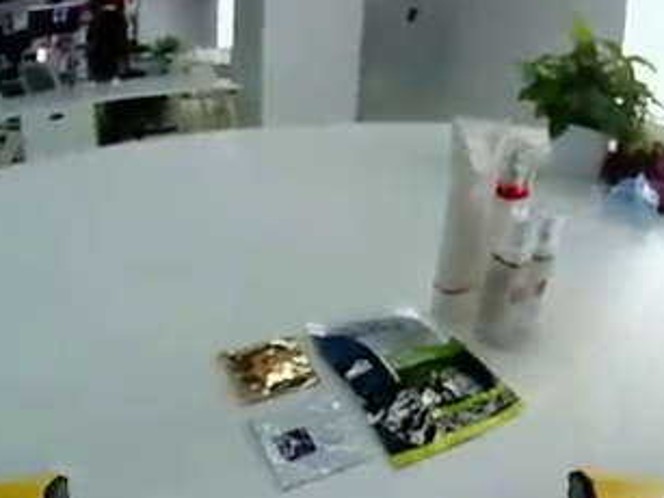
Depth to the white table at (111,293), please.
A: 257 millimeters B: 429 millimeters
Answer: B
How far does point (187,18) lie from the point of view of this shot?
A: 1564 millimeters B: 2321 millimeters C: 5109 millimeters D: 3444 millimeters
Answer: C
Depth to the potted plant at (587,87), please.
A: 204 millimeters B: 882 millimeters C: 98 millimeters D: 425 millimeters
Answer: B
What depth would a depth sensor at the camera report for the gold sachet at (271,371)?
A: 167 millimeters B: 343 millimeters C: 702 millimeters D: 1438 millimeters
Answer: B
Identify whichever of the smaller bottle at (541,267) and point (487,479) lies farther from the camera.
A: point (487,479) B: the smaller bottle at (541,267)
Answer: B
In terms of depth, which comes first from the camera: the green-and-black packet at (422,388) or point (370,315)?
A: the green-and-black packet at (422,388) B: point (370,315)
Answer: A
Is the distance from the camera to the tall white tube at (463,211) greater than the distance to point (654,146)?
A: No B: Yes
Answer: A
Could you check which is nearer to the camera, point (111,334) or point (234,165)?
A: point (111,334) B: point (234,165)
Answer: A
